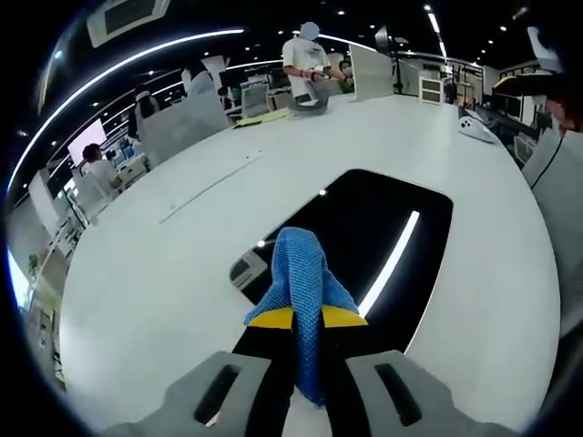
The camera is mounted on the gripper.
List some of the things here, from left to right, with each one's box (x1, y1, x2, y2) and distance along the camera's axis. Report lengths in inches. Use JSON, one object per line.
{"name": "black glossy tablet", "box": [230, 169, 453, 351], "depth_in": 6.6}
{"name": "yellow cloth", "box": [234, 108, 290, 128], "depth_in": 33.1}
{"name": "computer monitor", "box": [268, 68, 291, 89], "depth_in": 178.3}

